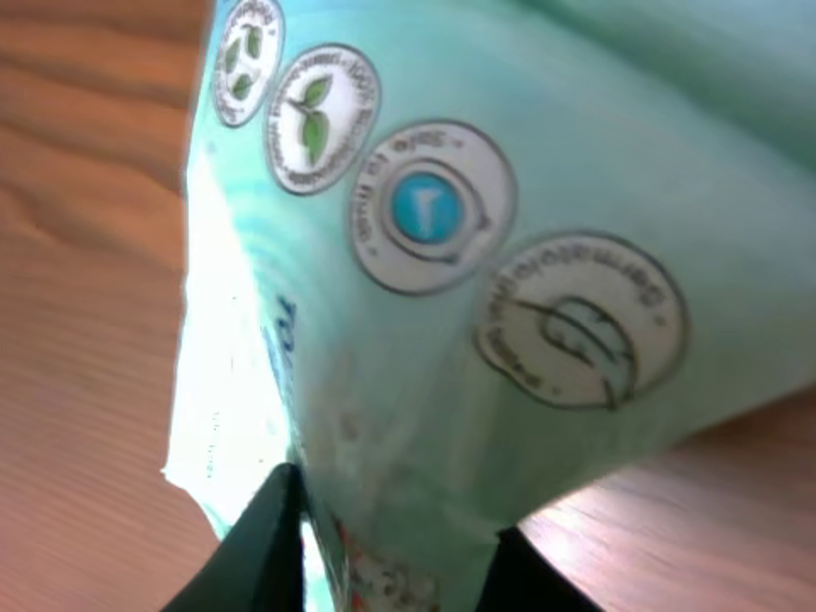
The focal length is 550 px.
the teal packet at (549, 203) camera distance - 2.9 inches
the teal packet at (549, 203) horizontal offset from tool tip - 1.0 inches to the right
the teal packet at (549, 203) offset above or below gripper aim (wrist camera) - 2.1 inches up
